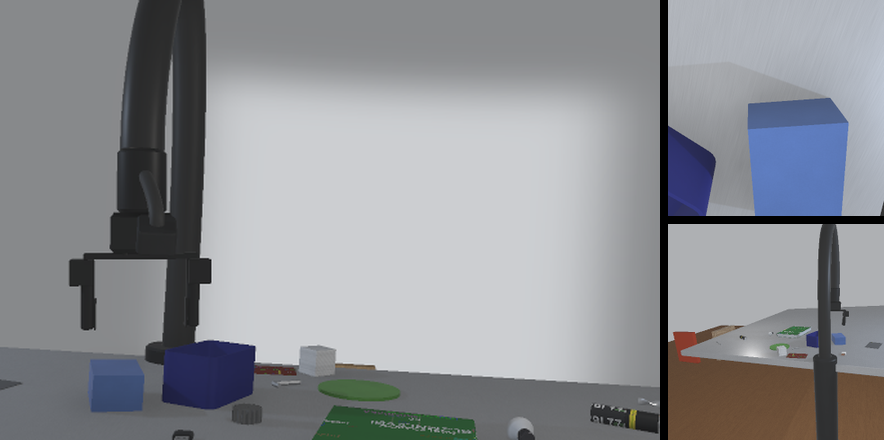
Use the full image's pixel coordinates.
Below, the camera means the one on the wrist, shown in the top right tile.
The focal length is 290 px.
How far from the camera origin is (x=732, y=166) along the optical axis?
195 millimetres

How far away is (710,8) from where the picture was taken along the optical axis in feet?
0.52

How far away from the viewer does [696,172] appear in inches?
6.36

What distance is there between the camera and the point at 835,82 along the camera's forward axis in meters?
0.18

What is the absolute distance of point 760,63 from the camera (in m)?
0.17

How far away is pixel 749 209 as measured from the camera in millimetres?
210

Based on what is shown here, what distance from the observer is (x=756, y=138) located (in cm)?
14.8

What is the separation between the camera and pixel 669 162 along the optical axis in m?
0.15
